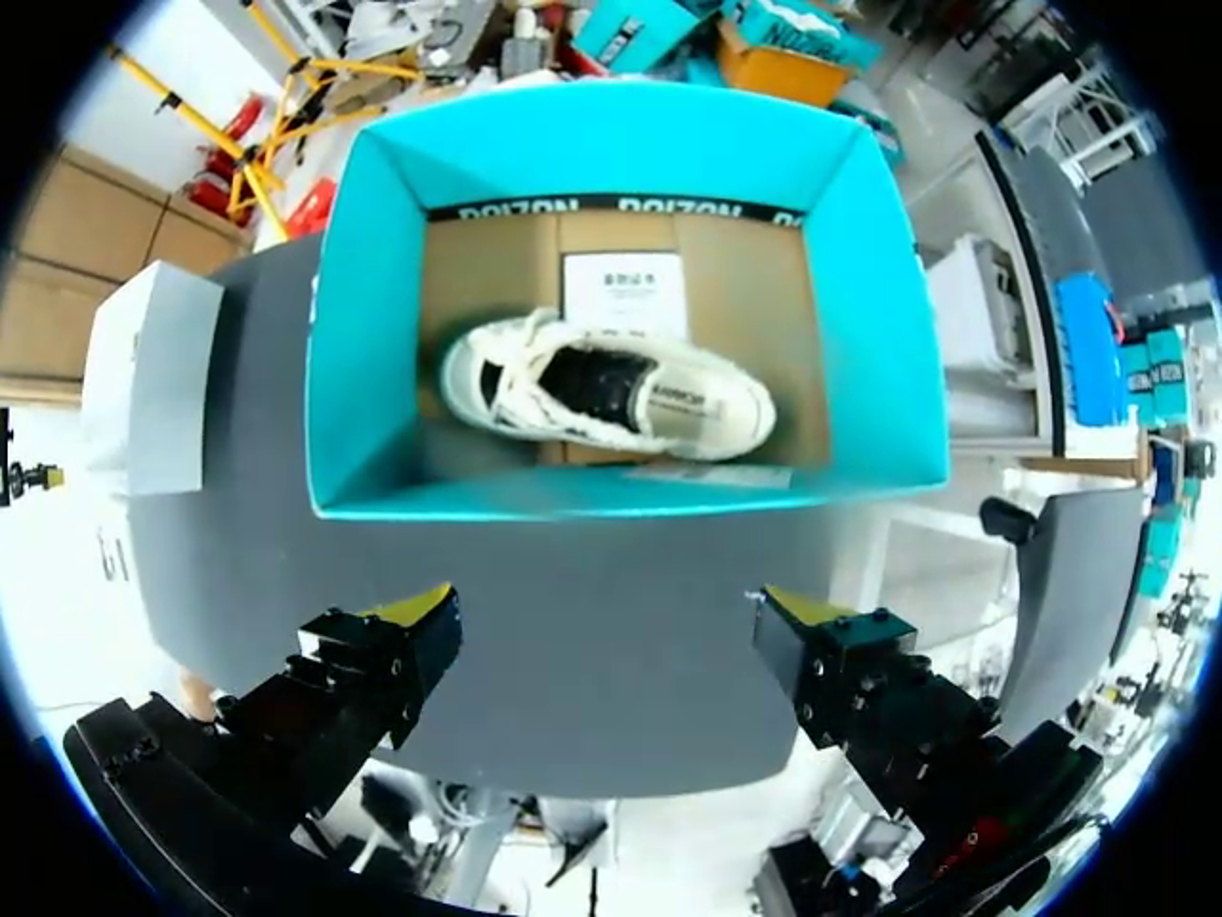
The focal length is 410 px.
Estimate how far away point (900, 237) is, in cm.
20.2
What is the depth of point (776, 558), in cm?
35.1
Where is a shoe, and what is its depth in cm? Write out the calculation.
Location: (537, 377)
Edge pixels: (602, 446), (616, 329)
Size in the image = √((616 − 602)² + (446 − 329)²) = 118 px
Physical size ≈ 8.0 cm
Distance = focal length × physical size / size in the image = 410 × 8.0 / 118 = 27.8 cm
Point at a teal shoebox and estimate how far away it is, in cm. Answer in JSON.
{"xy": [422, 167], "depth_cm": 25.3}
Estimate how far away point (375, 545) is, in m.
0.348
